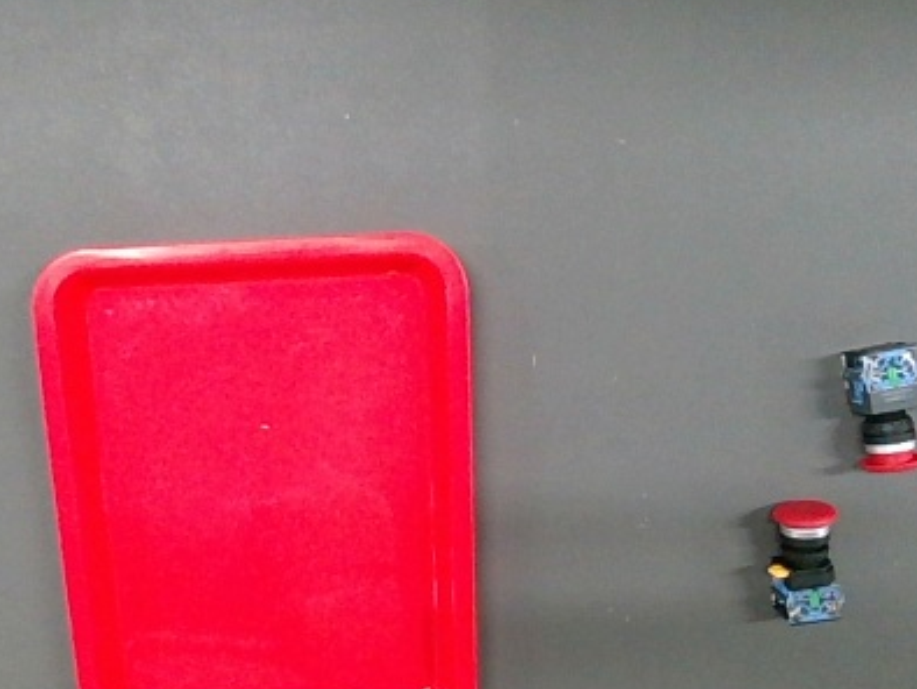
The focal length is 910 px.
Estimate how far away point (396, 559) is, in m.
0.608
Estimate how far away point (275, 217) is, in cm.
56.3
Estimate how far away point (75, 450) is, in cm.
57.8
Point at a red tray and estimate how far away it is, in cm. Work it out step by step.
Pixel: (259, 396)
Edge pixels: (60, 507), (471, 484)
Size in pixels = √((471 − 60)² + (507 − 484)²) = 412 px
Physical size ≈ 26.6 cm
Distance = focal length × physical size ÷ size in pixels = 910 × 26.6 ÷ 412 = 58.8 cm
